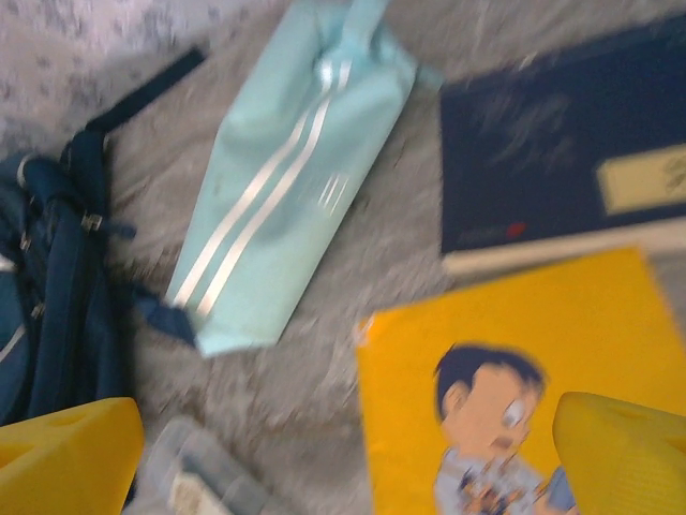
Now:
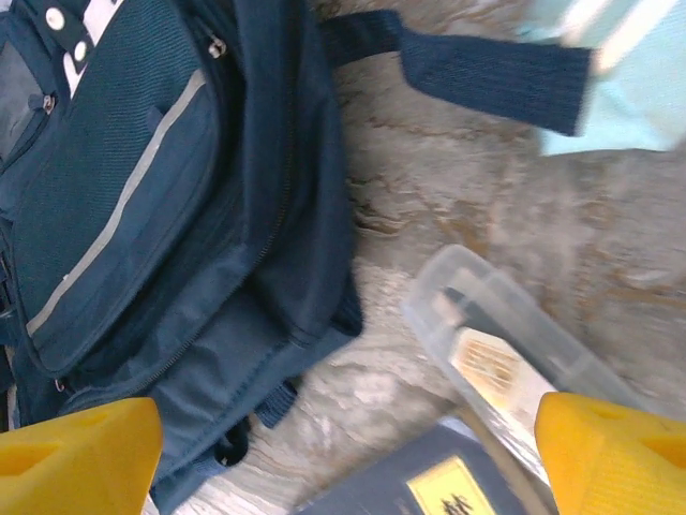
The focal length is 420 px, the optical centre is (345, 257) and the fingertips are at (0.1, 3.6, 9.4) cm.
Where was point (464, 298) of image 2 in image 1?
[180, 452]
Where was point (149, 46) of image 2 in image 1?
out of view
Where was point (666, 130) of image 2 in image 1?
[260, 335]
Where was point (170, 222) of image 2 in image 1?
out of view
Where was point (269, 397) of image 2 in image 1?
out of view
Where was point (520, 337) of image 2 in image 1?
[210, 472]
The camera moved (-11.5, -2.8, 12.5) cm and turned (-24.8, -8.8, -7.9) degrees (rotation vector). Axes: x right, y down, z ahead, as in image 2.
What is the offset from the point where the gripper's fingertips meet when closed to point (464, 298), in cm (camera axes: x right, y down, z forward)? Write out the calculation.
In image 1: (180, 452)
Lens distortion: small
Without the rotation = (180, 452) rotated by (24.8, 8.8, 7.9) degrees = (252, 237)
Disparity in x = 252 - 464 = -212 px
Pixels from centre = 252 - 345 = -93 px
Depth = (focal length × move right - pixels from centre × move ahead) / disparity = (420 × (-11.5) - (-93) × 12.5) / (-212) = (-4830 - (-1162.5)) / (-212) = -3667.5 / (-212) = 17.3 cm
Right of the camera = (x - centre x) × depth / focal length = (464 - 345) × 17.3 / 420 = 4.9 cm
Down from the camera = (y - centre y) × depth / focal length = (298 - 257) × 17.3 / 420 = 1.7 cm
Offset = (right, down, depth) - fingertips = (4.9, 1.7, 17.3) - (0.1, 3.6, 9.4) = (4.8, -1.9, 7.9) cm
Between the fingers? no
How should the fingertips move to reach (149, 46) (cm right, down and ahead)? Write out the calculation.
In image 1: out of view, so can't triangulate
Estimated depth ≈ 22.2 cm
Right of the camera ≈ -10.5 cm
Down from the camera ≈ -11.3 cm
Offset = (right, down, depth) - fingertips = (-10.5, -11.3, 22.2) - (0.1, 3.6, 9.4) = (-10.6, -14.9, 12.8) cm
Between the fingers? no
